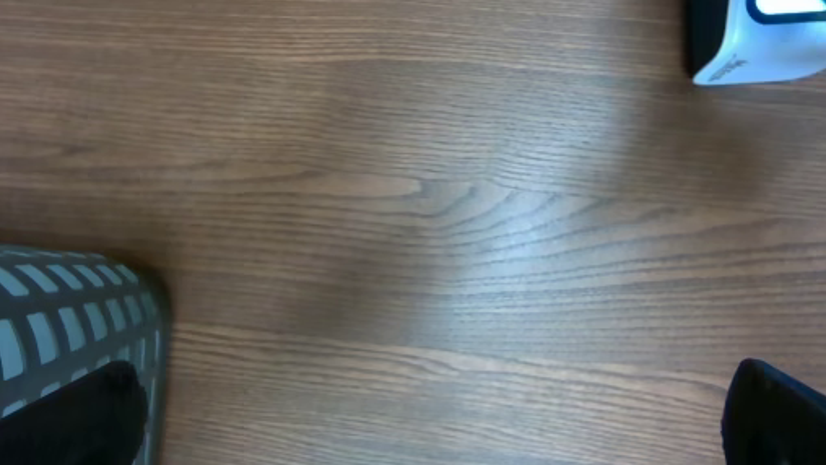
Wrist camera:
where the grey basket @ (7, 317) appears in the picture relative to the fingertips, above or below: above
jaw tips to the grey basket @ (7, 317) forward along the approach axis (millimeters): 95
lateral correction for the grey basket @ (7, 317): left
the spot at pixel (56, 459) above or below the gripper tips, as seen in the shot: below
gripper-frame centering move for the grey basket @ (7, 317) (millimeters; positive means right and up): -155, -58
